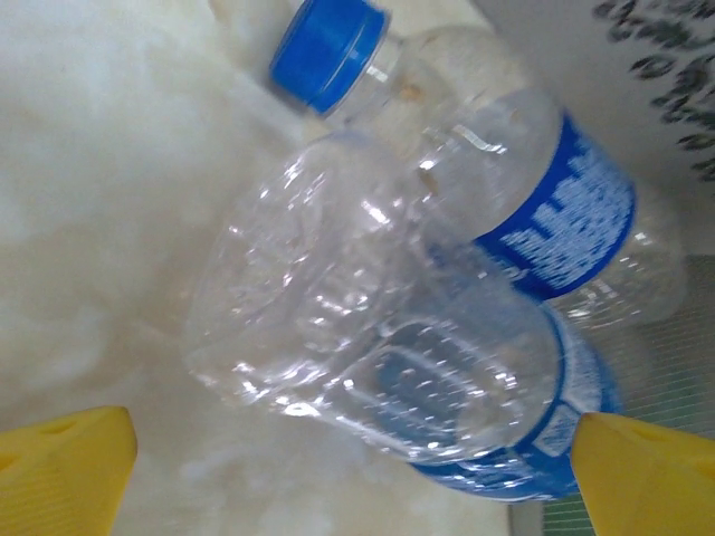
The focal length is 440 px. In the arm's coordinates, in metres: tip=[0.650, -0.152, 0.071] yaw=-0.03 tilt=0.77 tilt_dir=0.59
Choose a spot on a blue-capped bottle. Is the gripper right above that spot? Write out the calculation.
Blue-capped bottle: pixel (536, 190)
Spot straight below the gripper: (257, 382)
Error right in the picture ≈ 0.054 m
Error up in the picture ≈ 0.056 m
Picture right, in the arm's axes = (cos(yaw), sin(yaw)) = (cos(-0.03), sin(-0.03)) = (1.000, -0.030)
Picture up, in the arm's axes = (-sin(yaw), cos(yaw)) = (0.030, 1.000)
Move = error right · picture right + error up · picture up = 0.054 · (1.000, -0.030) + 0.056 · (0.030, 1.000) = (0.056, 0.054) m
Target = tip + move = (0.650, -0.152) + (0.056, 0.054) = (0.706, -0.098) m
Distance to move = √(0.056² + 0.054²) = 0.078 m
Lined up (within 0.02 m)? 0.078 ≥ 0.02, so no
